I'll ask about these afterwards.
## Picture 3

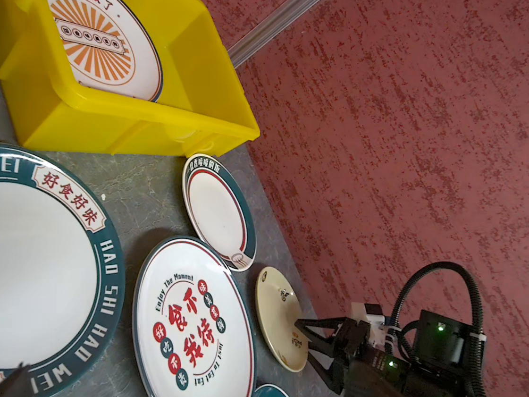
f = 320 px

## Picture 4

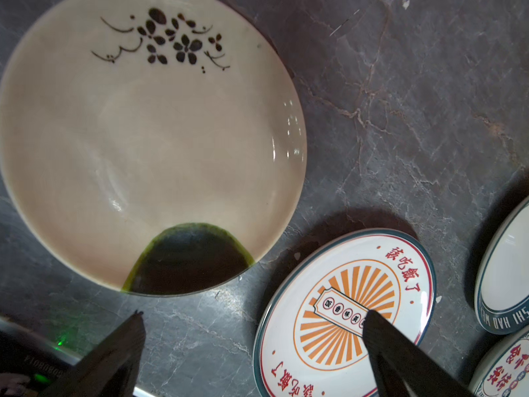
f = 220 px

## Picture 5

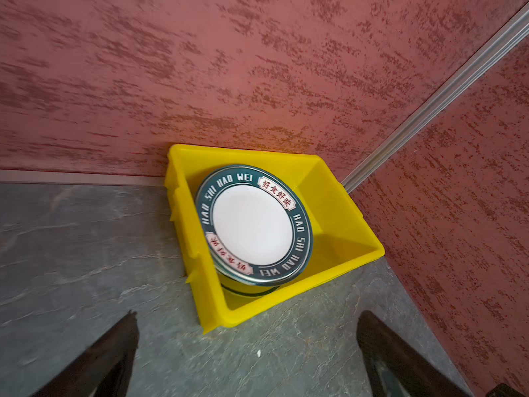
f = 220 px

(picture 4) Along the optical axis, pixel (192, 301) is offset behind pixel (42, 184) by 6 cm.
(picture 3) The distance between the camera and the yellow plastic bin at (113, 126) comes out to 28 cm.
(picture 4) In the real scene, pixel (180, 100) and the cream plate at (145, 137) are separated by 3 cm, point to point.
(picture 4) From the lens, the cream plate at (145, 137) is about 12 cm away.
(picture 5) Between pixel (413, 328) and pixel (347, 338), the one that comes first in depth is pixel (347, 338).
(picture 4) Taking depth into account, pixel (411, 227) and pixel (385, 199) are 5 cm apart.
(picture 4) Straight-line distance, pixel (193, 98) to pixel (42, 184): 9 cm.
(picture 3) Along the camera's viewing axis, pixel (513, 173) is 67 cm out.
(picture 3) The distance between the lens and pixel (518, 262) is 67 cm.
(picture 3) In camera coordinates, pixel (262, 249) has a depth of 61 cm.
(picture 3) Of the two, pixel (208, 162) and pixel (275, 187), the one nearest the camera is pixel (208, 162).
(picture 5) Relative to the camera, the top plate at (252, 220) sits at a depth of 36 cm.
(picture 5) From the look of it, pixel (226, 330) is 31 cm from the camera.
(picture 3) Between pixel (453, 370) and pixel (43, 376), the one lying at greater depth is pixel (453, 370).
